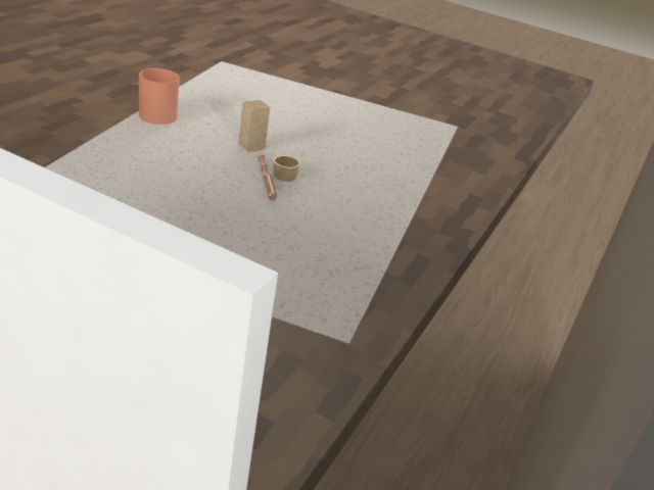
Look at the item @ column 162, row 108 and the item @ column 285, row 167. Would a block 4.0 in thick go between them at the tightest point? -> yes
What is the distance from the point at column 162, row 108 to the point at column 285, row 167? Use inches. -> 8.7 in
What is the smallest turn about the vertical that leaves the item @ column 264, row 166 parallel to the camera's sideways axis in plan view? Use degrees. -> 78 degrees
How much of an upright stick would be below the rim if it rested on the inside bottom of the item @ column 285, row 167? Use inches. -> 0.7 in
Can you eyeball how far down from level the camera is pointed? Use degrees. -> 33 degrees
